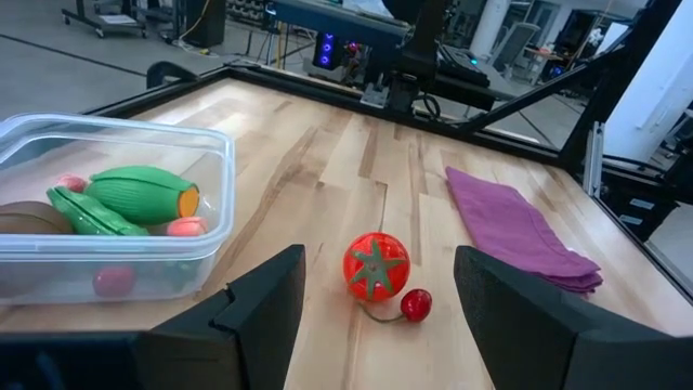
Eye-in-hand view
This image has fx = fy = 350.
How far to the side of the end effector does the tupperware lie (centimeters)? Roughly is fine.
left by 26 cm
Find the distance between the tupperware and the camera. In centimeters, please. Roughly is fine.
about 30 cm
